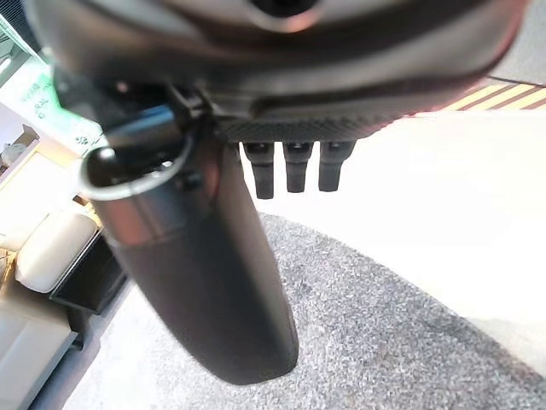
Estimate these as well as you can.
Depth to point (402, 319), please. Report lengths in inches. Maybe 13.4 in.
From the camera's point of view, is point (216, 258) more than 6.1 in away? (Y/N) N
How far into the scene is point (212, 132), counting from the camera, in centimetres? That's 6.3 cm.
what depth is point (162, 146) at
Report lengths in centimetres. Somewhere near 5.7 cm.
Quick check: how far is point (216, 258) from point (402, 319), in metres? About 0.360 m, straight-line.
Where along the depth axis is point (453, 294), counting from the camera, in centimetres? Close to 32.4 cm.
